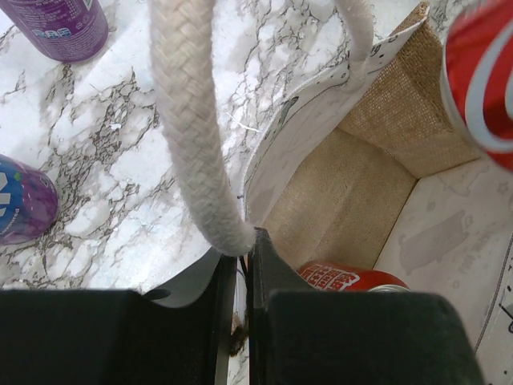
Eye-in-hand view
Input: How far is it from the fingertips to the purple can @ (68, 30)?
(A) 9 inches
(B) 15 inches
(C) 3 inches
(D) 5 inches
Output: A
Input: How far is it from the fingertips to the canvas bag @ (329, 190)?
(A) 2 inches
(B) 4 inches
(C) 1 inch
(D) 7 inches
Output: D
